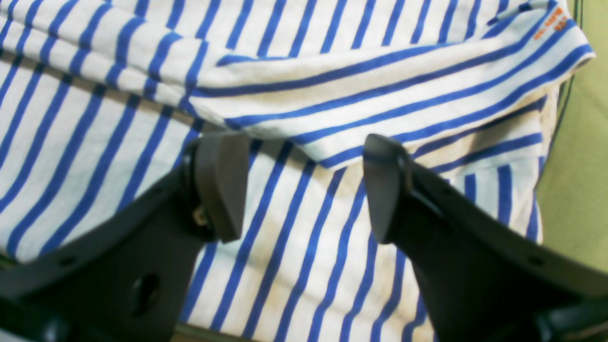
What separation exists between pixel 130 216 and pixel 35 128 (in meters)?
0.134

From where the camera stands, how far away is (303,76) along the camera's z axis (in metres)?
0.145

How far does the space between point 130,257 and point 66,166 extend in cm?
12.7

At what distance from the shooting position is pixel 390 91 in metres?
0.154

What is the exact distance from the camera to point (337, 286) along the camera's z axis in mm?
155

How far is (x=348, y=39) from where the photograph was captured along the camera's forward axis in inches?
6.44

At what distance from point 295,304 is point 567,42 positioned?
0.206m

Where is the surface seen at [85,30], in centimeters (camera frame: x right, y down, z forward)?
(-12.0, -7.8, 14.1)

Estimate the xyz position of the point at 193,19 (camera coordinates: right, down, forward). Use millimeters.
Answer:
(-65, -88, 150)

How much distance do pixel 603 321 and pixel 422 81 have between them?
140 millimetres

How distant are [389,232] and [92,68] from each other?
0.173 meters

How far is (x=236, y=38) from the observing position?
0.153 meters

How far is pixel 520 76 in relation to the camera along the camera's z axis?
0.143 m

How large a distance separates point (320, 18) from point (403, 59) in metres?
0.057

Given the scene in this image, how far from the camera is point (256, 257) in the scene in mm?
150

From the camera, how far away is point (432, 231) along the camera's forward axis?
0.073m

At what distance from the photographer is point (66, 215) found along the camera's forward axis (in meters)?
0.143

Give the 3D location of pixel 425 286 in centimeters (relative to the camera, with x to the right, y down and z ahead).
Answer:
(3.6, 3.5, 7.8)
